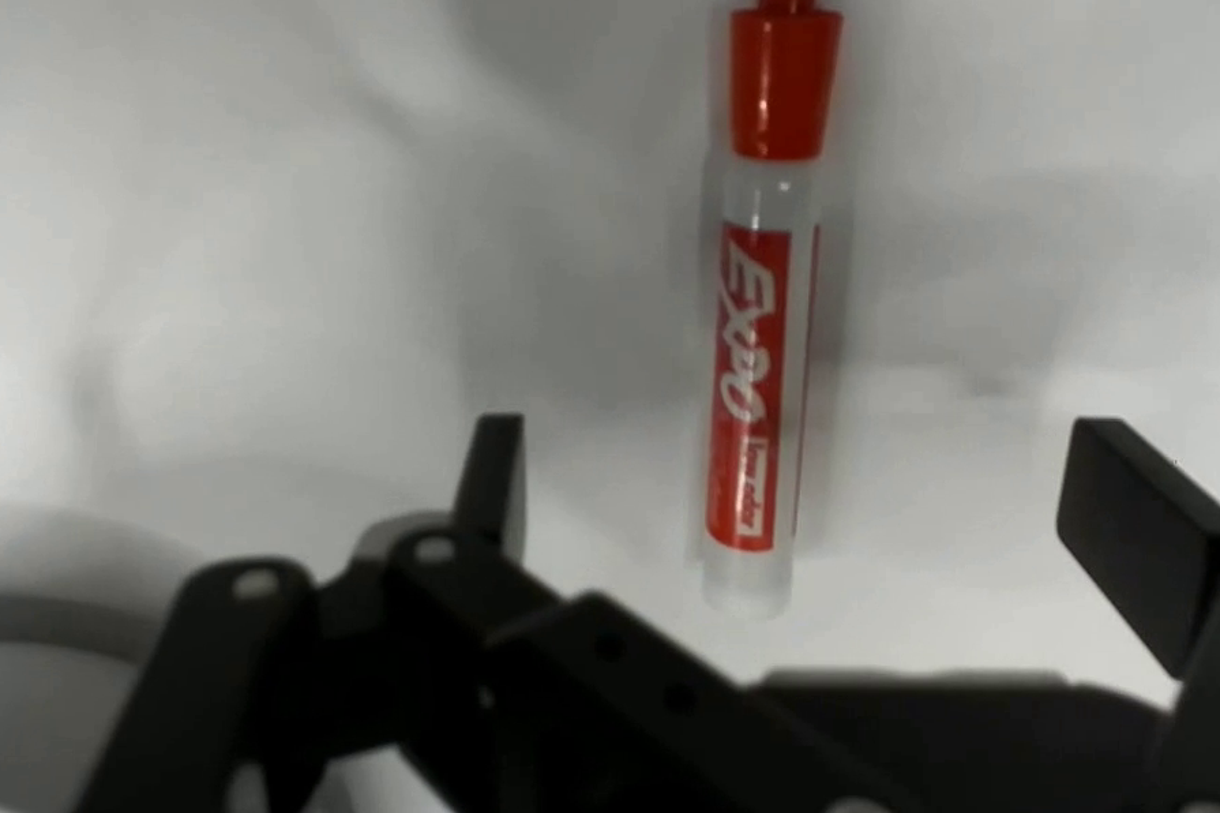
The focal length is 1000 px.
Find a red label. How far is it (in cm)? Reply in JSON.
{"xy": [755, 250], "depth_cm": 17.9}
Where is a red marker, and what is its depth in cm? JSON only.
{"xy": [780, 32], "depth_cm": 16.3}
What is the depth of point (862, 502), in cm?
21.1
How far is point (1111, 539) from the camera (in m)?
0.144
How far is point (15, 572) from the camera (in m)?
0.236
